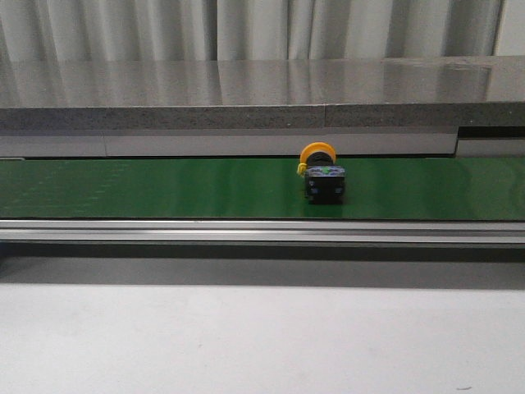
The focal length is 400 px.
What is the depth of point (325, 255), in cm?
42.0
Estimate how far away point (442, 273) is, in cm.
38.7
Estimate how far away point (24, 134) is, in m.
0.70
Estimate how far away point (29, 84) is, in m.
1.29
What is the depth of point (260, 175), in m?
0.45
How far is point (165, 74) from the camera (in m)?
1.26
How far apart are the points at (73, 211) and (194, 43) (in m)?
1.04
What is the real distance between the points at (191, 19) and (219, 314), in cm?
113.4
